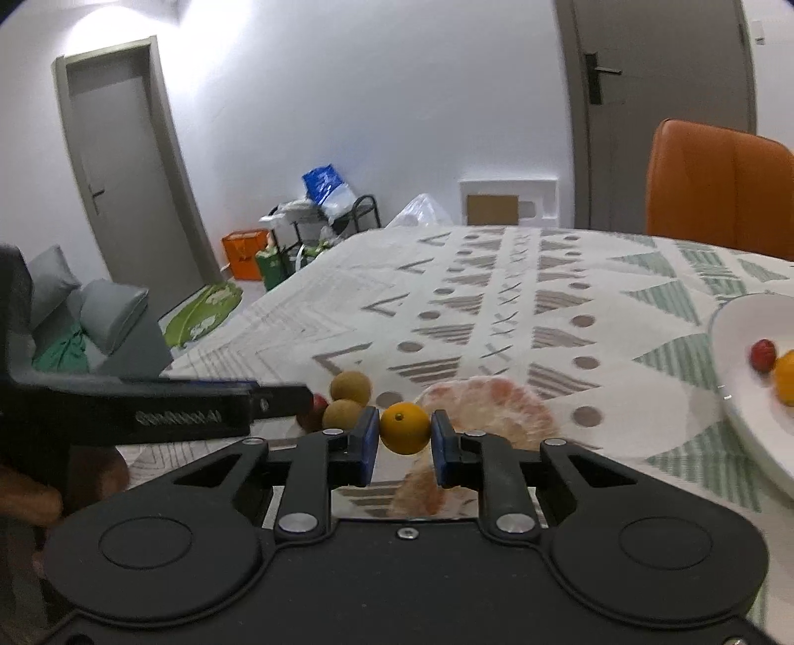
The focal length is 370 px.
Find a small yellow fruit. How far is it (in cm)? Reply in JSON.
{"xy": [403, 421], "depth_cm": 12.6}
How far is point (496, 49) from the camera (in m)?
1.213
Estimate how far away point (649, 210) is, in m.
0.499
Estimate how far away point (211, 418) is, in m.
0.130
